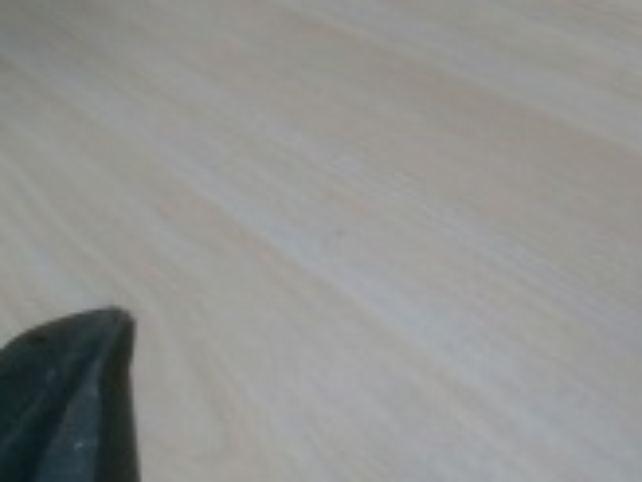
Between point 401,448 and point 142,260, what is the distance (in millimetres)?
100

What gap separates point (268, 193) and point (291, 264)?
0.102ft

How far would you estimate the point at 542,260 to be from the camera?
0.202 m

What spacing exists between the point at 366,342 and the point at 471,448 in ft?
0.127

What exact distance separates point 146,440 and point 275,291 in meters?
0.049

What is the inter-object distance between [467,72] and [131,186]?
10.9 centimetres

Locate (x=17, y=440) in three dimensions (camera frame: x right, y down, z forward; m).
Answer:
(-0.025, 0.017, 0.072)

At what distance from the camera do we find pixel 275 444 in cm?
18.4

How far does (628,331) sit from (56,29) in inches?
10.51

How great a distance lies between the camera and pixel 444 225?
0.218 metres

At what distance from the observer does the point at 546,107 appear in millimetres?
241

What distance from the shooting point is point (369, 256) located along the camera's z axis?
21.7cm

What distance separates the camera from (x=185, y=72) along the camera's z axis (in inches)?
12.02

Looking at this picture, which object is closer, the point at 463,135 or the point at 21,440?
the point at 21,440

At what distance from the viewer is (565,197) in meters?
0.214

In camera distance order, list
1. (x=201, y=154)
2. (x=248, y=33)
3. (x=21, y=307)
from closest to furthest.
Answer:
1. (x=21, y=307)
2. (x=201, y=154)
3. (x=248, y=33)

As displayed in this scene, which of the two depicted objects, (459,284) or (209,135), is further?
(209,135)

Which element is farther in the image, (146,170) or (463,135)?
(146,170)

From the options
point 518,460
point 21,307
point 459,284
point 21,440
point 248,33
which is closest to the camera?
point 21,440

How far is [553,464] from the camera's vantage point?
0.163m

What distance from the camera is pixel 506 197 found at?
22.0cm

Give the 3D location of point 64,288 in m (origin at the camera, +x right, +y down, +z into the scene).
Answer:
(-0.070, 0.013, 0.240)

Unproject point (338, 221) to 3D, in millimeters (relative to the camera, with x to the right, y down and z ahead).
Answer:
(5, -5, 230)
